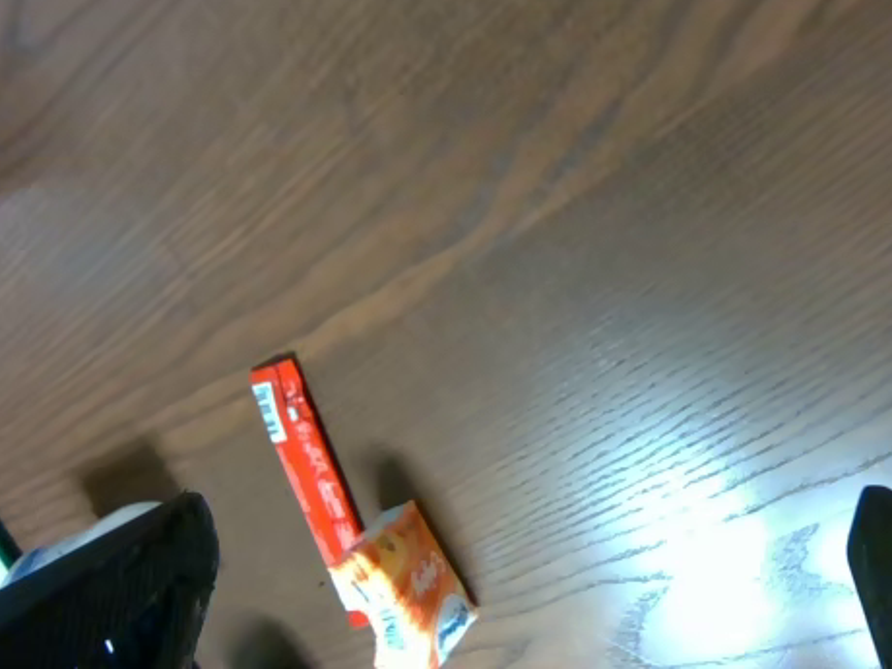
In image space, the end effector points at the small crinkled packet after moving down.
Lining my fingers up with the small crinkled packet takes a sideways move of 60 mm to the left.
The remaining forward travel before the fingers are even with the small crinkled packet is 148 mm.
